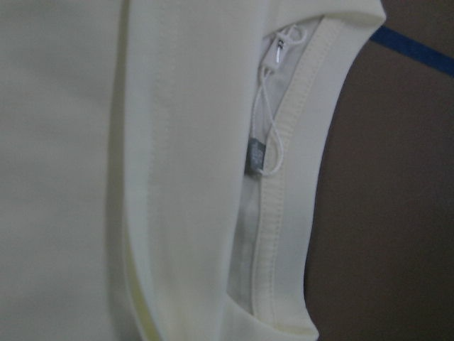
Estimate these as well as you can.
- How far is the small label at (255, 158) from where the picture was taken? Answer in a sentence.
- Along the camera's viewing axis, the small label at (255, 158) is 15.3 cm out.
